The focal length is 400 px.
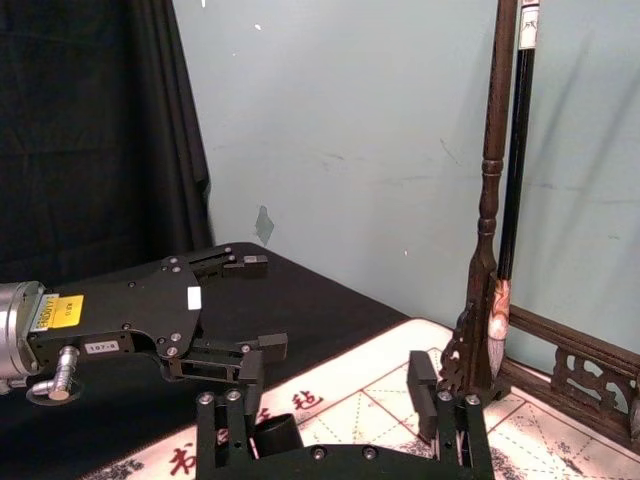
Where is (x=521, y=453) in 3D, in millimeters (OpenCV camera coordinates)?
(146, 153, 279)

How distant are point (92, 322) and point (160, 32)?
2.350ft

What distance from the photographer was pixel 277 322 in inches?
18.92

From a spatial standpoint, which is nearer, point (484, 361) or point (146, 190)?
point (484, 361)

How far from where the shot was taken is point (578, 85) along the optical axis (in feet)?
0.95

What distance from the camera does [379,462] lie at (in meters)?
0.10

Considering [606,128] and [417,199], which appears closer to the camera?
[606,128]

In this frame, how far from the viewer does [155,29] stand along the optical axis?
74.8cm

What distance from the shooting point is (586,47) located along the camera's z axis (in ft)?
0.92

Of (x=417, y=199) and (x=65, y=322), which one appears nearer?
(x=65, y=322)

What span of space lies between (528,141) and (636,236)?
0.11 metres

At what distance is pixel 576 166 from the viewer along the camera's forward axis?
303 mm

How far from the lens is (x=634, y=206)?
0.921 ft

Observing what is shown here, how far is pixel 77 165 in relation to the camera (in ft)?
2.43

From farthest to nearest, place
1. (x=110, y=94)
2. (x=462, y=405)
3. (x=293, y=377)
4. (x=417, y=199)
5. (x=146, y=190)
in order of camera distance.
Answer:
(x=146, y=190) > (x=110, y=94) > (x=417, y=199) > (x=293, y=377) > (x=462, y=405)

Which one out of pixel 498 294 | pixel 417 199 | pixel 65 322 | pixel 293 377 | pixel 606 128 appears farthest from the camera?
pixel 417 199

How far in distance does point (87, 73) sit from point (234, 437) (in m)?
0.81

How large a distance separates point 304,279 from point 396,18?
1.191 feet

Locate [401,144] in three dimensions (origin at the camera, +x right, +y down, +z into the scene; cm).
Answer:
(9.4, -10.8, 44.2)

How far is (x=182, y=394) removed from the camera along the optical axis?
362mm

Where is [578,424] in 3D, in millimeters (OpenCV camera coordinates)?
(200, 142, 299)

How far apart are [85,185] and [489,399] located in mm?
771

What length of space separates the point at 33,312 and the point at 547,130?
0.38 metres
